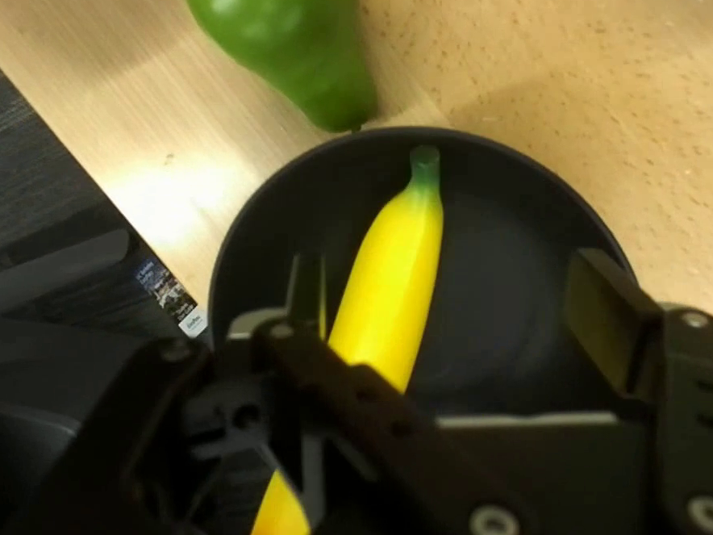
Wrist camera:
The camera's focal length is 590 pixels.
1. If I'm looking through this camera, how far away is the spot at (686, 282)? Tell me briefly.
Approximately 9.9 in.
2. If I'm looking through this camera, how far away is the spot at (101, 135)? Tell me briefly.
Approximately 13.1 in.
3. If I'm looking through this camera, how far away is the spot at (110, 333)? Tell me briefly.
Approximately 53.2 in.
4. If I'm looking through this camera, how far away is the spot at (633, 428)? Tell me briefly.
Approximately 3.5 in.
